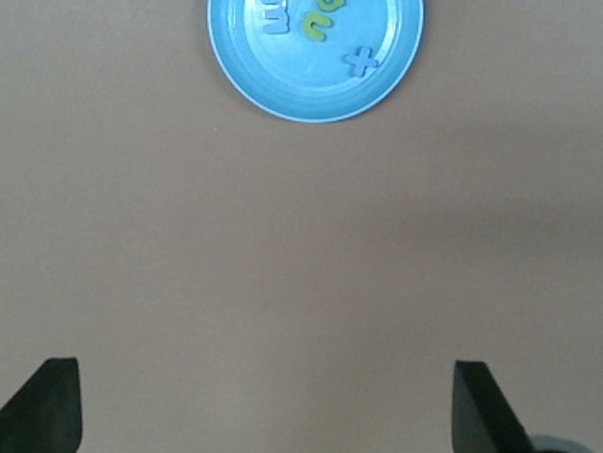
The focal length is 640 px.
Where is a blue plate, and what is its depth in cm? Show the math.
Pixel: (317, 4)
Opposite edges: (208, 13), (422, 13)
Size in the image = 422 − 208 = 214 px
True size ≈ 19.9 cm
Distance = focal length × true size ÷ size in the image = 640 × 19.9 ÷ 214 = 59.5 cm
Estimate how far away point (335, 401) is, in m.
0.681
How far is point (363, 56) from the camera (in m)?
0.607
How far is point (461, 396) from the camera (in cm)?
14.3
